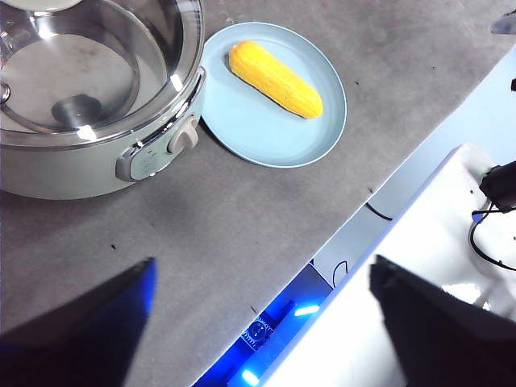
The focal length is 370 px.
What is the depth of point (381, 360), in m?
0.414
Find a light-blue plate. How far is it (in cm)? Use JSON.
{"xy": [258, 133], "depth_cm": 45.0}
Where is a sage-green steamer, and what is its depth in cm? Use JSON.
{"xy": [72, 169], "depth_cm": 28.5}
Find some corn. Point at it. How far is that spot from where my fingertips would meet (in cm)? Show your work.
Where the fingertips would meet: at (263, 267), depth ≈ 13.3 cm
Corn: at (275, 78), depth ≈ 45.0 cm
Ahead = object depth - fingertip depth = 45.0 - 13.3 = 31.7 cm
Right of the fingertips ≈ 1.4 cm
Down from the fingertips ≈ -16.9 cm
Distance = √(ahead² + right² + down²) = √(31.7² + 1.4² + (-16.9)²) = 36.0 cm
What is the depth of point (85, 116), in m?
0.366
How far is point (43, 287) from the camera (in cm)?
34.1
